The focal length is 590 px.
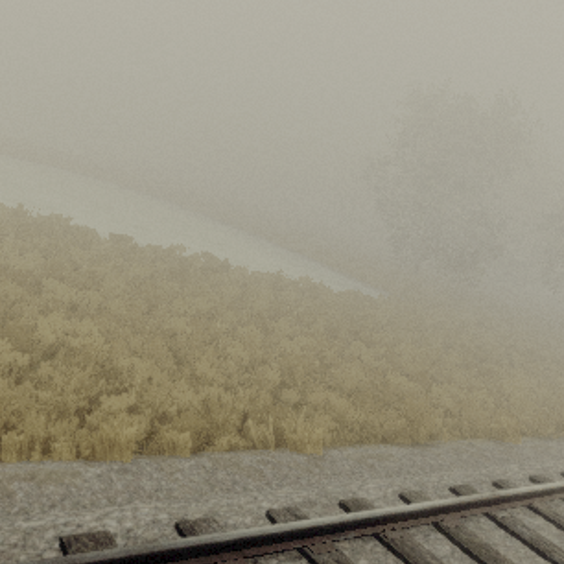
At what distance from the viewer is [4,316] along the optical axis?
10506 millimetres

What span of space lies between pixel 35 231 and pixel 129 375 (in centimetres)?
988

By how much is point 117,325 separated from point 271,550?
683cm

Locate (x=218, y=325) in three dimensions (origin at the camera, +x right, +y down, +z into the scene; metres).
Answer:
(-1.50, 0.87, 13.85)

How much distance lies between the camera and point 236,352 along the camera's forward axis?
40.4 ft

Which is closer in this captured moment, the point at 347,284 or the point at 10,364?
the point at 10,364

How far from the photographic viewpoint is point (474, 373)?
18321 millimetres

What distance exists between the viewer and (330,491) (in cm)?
754

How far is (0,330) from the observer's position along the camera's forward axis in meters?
9.70

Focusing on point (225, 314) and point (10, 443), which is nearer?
point (10, 443)

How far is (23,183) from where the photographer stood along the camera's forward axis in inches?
1244

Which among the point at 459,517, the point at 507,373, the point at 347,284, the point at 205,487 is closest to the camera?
the point at 205,487

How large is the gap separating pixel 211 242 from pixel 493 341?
14929mm

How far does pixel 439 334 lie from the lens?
72.7 feet

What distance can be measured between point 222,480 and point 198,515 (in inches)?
42.4

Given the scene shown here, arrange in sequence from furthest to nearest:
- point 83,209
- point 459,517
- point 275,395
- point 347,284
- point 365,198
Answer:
point 365,198
point 347,284
point 83,209
point 275,395
point 459,517

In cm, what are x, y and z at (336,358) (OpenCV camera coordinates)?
(121, 163, 1442)

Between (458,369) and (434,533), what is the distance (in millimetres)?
10299

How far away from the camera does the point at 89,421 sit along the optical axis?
8046mm

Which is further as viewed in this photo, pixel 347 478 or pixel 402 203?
pixel 402 203

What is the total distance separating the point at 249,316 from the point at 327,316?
14.2 feet
